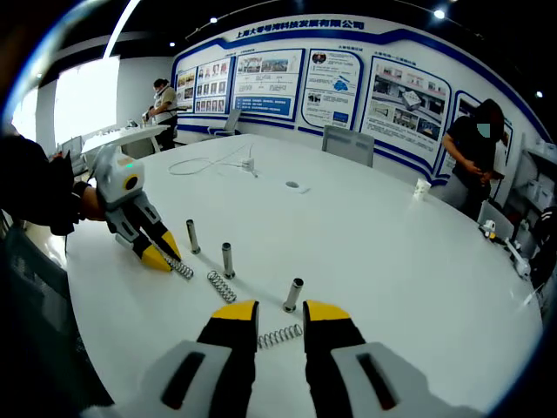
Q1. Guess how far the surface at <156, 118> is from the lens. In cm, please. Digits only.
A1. 190

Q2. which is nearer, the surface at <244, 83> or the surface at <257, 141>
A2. surface at <257, 141>

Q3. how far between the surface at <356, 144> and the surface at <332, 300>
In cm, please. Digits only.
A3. 133

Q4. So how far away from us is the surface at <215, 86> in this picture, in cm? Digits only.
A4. 254

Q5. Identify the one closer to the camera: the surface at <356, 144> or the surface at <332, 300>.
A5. surface at <332, 300>

